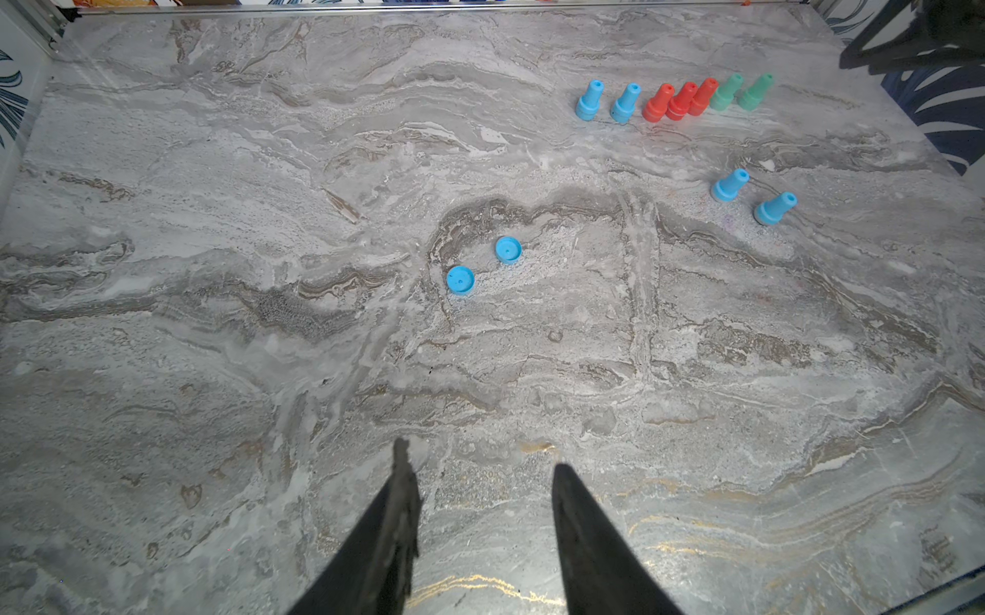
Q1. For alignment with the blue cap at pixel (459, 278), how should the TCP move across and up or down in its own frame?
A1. 2.4 cm to the left and 5.1 cm down

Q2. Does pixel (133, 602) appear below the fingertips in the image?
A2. yes

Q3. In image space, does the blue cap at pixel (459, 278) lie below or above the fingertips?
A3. above

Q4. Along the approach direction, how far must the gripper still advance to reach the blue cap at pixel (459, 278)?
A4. about 23.5 cm

